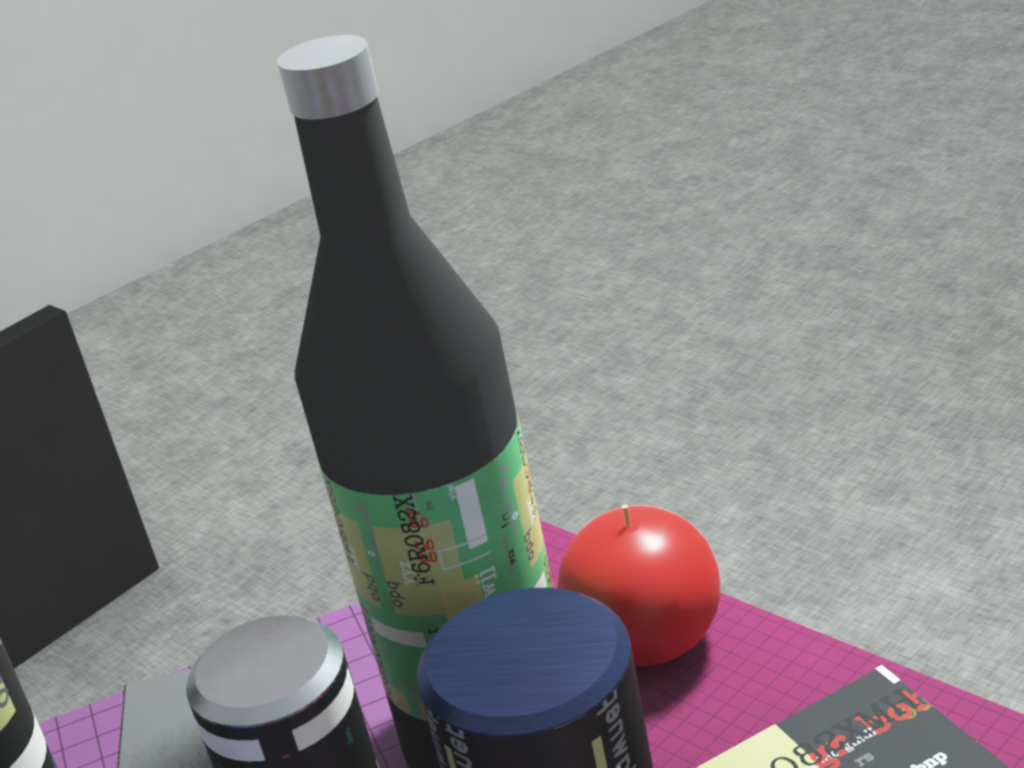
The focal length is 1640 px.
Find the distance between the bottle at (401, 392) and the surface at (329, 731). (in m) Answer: roughly 0.12 m
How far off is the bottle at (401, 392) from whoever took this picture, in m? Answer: roughly 0.56 m
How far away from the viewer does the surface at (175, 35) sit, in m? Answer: roughly 3.12 m
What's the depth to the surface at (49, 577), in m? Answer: roughly 2.22 m
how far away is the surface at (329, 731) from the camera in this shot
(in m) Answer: roughly 0.53 m
